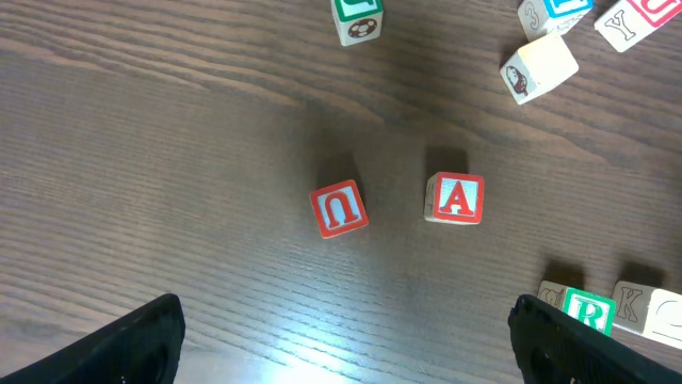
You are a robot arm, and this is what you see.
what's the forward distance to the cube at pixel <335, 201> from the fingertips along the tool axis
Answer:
Estimated 12.0 centimeters.
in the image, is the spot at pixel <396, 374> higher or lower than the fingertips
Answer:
The spot at pixel <396, 374> is lower in the image.
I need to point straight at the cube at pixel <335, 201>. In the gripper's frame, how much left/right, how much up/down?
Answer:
It's 0.5 centimeters left and 2.7 centimeters down.
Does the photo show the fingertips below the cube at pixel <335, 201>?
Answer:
Yes.
